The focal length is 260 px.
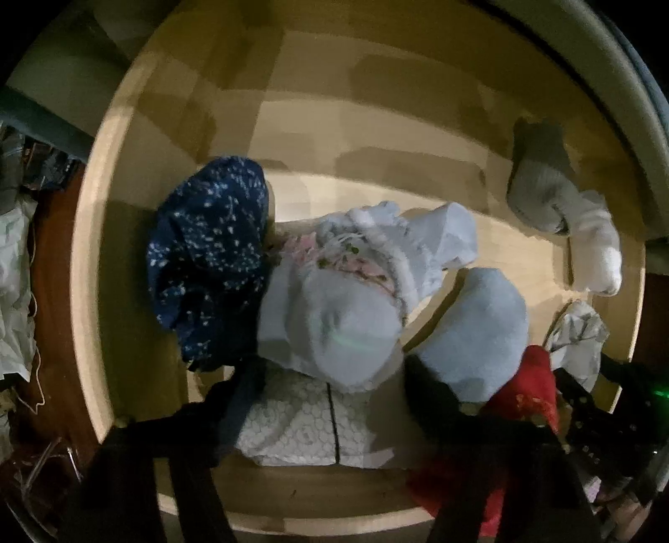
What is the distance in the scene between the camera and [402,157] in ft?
0.469

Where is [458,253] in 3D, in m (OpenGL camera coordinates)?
(0.064, 0.017, -0.118)

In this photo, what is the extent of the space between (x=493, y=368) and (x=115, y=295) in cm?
17.6

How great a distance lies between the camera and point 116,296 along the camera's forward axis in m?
0.070

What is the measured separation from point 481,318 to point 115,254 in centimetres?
17.3

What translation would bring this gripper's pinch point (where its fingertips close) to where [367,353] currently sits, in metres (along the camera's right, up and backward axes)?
(0.014, 0.009, 0.035)

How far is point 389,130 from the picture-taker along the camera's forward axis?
0.140 meters

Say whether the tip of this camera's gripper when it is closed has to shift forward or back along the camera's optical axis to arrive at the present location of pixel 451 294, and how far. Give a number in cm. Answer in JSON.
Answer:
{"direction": "forward", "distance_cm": 2.5}

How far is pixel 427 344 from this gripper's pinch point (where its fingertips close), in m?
0.054

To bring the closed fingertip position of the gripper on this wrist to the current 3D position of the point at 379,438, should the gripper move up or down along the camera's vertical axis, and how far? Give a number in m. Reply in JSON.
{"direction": "down", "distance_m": 0.032}

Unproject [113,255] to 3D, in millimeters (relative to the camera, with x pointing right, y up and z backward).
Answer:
(-77, 11, -66)

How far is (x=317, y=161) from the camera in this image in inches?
5.38

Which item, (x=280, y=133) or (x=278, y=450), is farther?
(x=280, y=133)

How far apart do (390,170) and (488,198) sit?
0.259 feet

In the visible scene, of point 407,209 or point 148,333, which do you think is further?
point 407,209

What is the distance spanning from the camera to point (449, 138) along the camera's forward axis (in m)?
0.145

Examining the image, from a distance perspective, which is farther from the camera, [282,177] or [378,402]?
[282,177]

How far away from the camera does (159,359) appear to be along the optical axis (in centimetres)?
10.6

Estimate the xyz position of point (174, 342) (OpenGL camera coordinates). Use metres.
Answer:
(-0.088, -0.031, -0.123)

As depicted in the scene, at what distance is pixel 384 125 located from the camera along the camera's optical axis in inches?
5.48

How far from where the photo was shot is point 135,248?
0.264 ft

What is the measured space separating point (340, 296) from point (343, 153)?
9.3cm

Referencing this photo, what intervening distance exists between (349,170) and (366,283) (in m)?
0.078

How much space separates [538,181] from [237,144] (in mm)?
199

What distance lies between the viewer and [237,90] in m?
0.122
